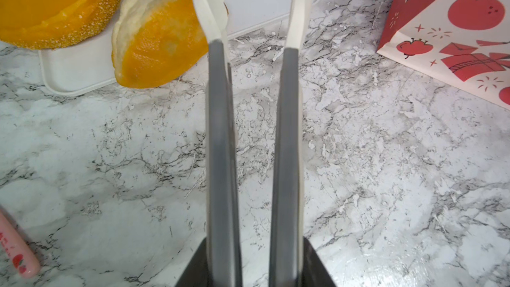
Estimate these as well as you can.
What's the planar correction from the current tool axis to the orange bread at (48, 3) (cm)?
21.6 centimetres to the left; 7.6 centimetres up.
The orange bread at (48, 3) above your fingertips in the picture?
Yes.
